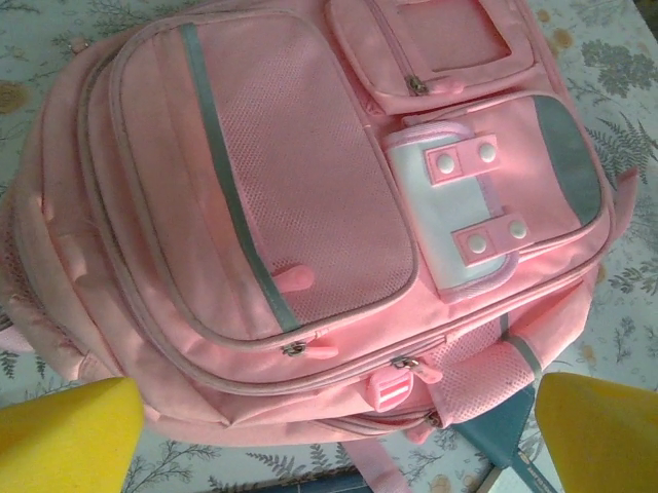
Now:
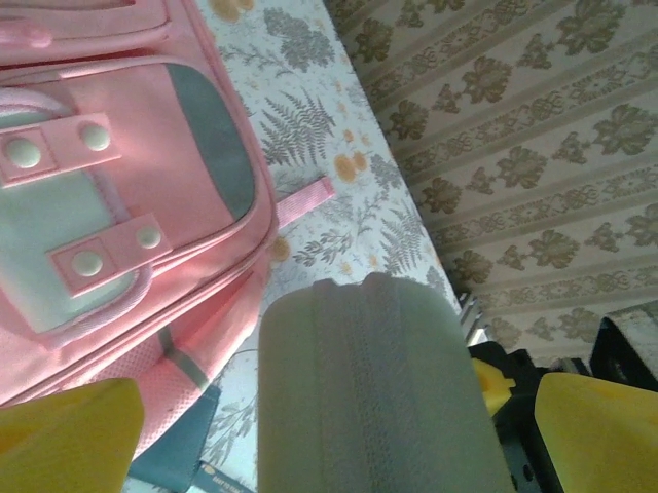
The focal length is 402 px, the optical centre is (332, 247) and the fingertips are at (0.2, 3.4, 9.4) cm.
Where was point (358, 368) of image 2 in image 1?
out of view
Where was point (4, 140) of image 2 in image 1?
[437, 155]
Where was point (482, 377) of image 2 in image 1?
out of view
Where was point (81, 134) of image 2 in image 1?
[479, 150]
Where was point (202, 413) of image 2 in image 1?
[522, 404]
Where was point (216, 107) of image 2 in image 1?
[568, 128]
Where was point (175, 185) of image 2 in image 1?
[534, 192]
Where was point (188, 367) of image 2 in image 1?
[525, 351]
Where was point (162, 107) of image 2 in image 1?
[528, 130]
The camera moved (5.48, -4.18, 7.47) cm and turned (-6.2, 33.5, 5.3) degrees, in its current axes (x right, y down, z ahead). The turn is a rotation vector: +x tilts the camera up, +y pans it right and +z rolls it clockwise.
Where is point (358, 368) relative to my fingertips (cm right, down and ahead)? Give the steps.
Same point in image 1: out of view, so can't triangulate
Depth by eye ≈ 9.8 cm
Right of the camera = (x - centre x) * depth / focal length = (358 - 332) * 9.8 / 402 = 0.6 cm
Down from the camera = (y - centre y) * depth / focal length = (368 - 247) * 9.8 / 402 = 2.9 cm
Offset = (right, down, depth) - fingertips = (0.6, 2.9, 9.8) - (0.2, 3.4, 9.4) = (0.4, -0.5, 0.4) cm
Between the fingers? maybe
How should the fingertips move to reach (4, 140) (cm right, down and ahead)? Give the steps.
Same point in image 1: (437, 155)
Lens distortion: small
With the camera's turn undone = (437, 155) rotated by (6.2, -33.5, -5.3) degrees = (182, 105)
Shift in x = 182 - 4 = 178 px
Pixels from centre = 182 - 332 = -150 px
Depth = (focal length * move right - pixels from centre * move ahead) / shift = (402 * 5.48 - (-150) * 7.47) / 178 = (2202.96 - (-1120.5)) / 178 = 3323.46 / 178 = 18.7 cm
Right of the camera ≈ -15.5 cm
Down from the camera ≈ -5.1 cm
Offset = (right, down, depth) - fingertips = (-15.5, -5.1, 18.7) - (0.2, 3.4, 9.4) = (-15.7, -8.5, 9.3) cm
Between the fingers? no
